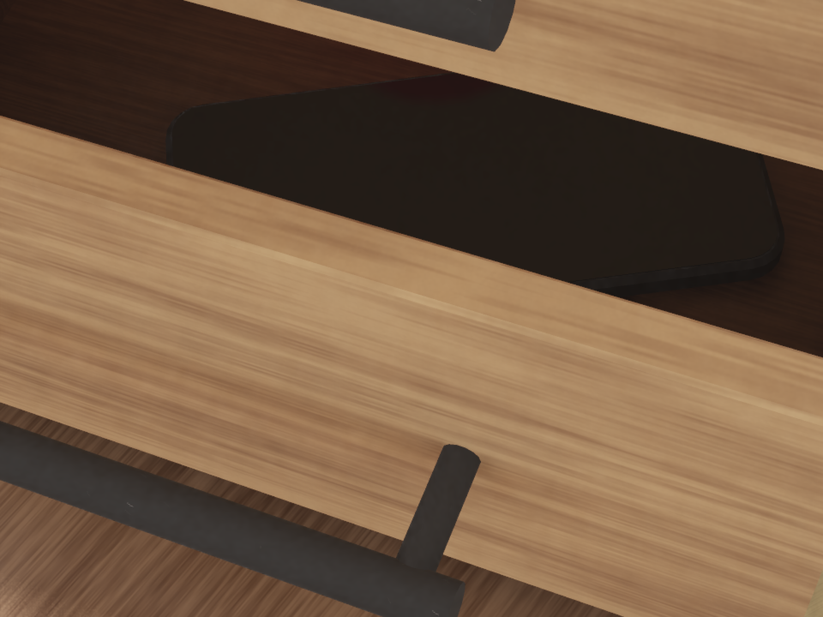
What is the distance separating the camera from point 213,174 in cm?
40.8

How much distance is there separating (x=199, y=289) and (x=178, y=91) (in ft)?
0.491

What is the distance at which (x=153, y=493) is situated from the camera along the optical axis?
1.006ft

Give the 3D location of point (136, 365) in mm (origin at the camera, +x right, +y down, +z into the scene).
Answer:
(-57, 12, 337)

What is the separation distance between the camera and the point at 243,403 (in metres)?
0.332

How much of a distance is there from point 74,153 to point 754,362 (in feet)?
0.408

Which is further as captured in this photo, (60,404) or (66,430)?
(66,430)

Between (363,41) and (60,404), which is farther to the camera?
(60,404)

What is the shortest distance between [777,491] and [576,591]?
0.083m

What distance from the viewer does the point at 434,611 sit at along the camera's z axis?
29.2cm

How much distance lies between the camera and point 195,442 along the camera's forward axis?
1.184 feet

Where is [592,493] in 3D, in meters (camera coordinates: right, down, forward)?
(0.034, 0.035, 0.304)

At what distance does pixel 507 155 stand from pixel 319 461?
10.4cm

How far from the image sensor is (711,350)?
0.260 metres

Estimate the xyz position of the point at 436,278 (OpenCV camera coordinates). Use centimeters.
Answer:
(0.4, -0.5, 27.0)

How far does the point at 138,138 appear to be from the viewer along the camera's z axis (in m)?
0.426

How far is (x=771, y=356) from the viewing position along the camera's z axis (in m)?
0.259

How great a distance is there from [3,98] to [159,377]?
0.440ft

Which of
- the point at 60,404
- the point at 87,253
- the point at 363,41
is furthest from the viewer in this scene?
the point at 60,404

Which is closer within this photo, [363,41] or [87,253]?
[363,41]

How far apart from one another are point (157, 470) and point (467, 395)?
0.430 ft

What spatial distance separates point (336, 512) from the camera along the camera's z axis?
0.363m

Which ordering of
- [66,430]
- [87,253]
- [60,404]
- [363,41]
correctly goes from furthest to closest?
[66,430]
[60,404]
[87,253]
[363,41]
